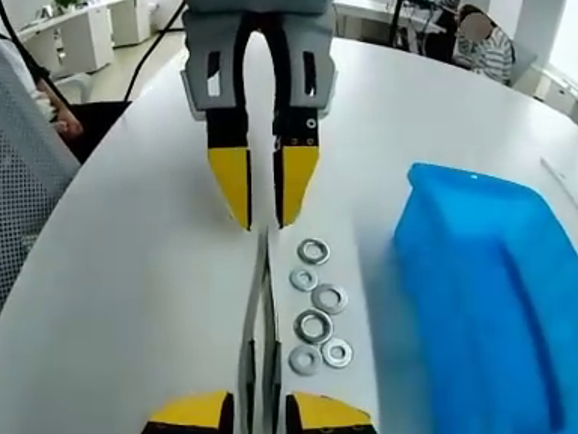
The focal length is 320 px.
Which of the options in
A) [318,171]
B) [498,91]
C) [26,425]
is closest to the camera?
[26,425]

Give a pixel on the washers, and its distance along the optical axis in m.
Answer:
(313, 317), 0.158 m

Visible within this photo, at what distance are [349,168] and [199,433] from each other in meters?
0.229

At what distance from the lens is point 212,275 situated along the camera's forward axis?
17.0 cm

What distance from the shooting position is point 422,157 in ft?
0.963

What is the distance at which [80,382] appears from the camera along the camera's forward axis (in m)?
0.113

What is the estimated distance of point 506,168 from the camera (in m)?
0.318

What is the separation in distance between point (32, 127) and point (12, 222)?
0.257 ft

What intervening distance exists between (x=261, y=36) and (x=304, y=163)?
22.49 inches

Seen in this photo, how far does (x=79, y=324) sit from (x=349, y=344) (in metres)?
0.143

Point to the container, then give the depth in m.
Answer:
(503, 311), 0.169 m

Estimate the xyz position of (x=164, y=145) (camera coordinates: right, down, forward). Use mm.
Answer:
(-108, -65, 261)

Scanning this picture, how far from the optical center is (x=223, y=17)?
150 millimetres

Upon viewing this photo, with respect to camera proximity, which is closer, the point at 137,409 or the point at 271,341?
the point at 137,409

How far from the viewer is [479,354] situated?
10.0cm

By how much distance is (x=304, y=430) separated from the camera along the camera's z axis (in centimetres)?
7.5

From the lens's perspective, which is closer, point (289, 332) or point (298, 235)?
point (289, 332)

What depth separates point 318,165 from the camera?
258mm

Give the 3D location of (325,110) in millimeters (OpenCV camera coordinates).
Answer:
(21, -60, 173)
